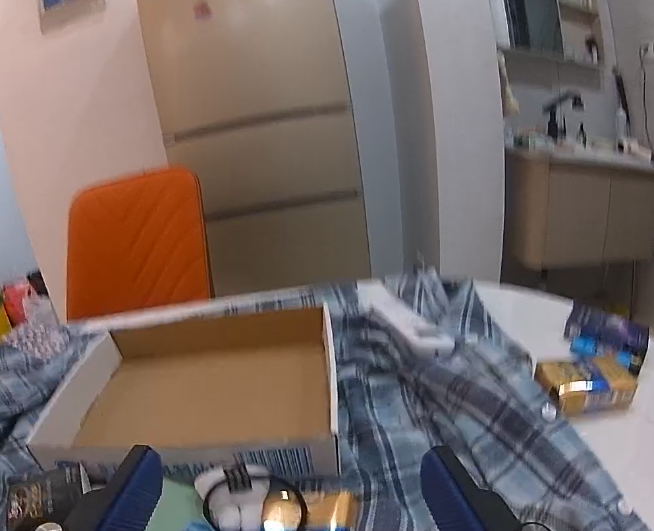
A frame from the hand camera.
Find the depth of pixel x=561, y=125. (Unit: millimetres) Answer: I'd estimate 1522 millimetres.
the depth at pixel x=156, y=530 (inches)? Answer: The camera is 7.3 inches from pixel x=156, y=530.
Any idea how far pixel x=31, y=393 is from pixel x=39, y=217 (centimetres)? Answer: roughly 159.0 centimetres
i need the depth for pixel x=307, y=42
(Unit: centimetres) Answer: Roughly 96.7 centimetres from the viewpoint.
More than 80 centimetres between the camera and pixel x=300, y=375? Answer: No
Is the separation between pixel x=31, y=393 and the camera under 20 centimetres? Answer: No
